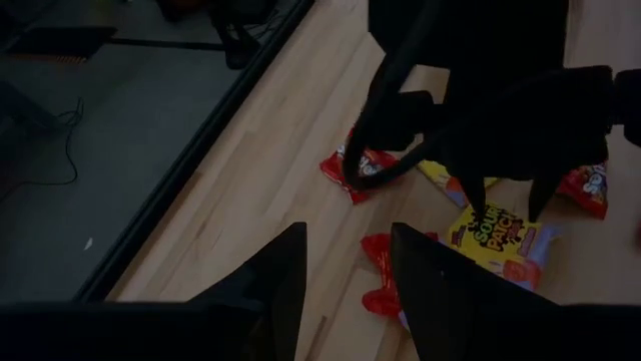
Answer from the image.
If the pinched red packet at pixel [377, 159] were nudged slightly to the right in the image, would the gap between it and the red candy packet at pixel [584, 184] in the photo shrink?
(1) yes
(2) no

1

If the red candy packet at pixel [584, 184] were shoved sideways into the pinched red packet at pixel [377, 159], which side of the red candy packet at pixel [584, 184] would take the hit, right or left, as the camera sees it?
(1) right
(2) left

2

